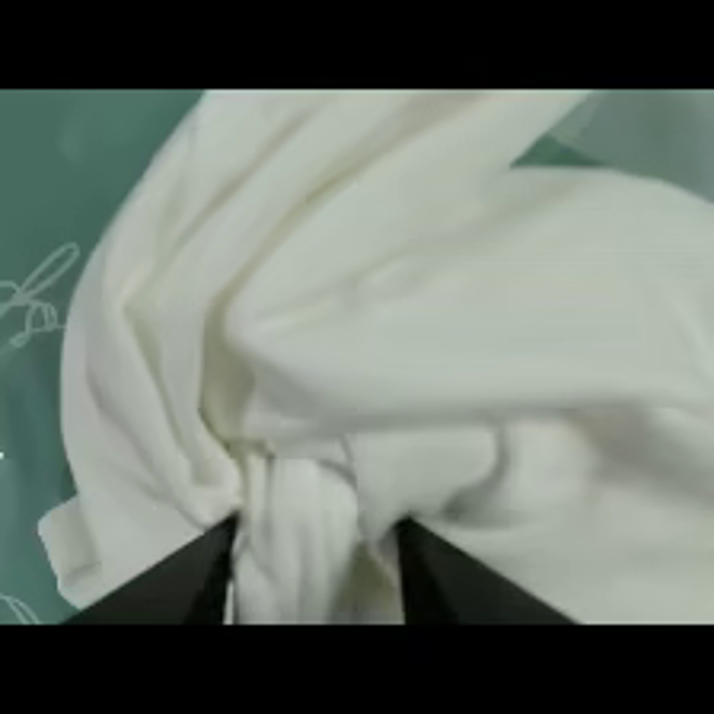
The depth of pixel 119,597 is 14 cm.
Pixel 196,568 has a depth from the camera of 16 cm.
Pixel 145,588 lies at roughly 14 cm from the camera.
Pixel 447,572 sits 16 cm from the camera.
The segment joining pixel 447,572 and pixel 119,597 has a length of 7 cm.
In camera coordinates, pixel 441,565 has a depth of 16 cm.
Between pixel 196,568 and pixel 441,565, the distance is 5 cm.
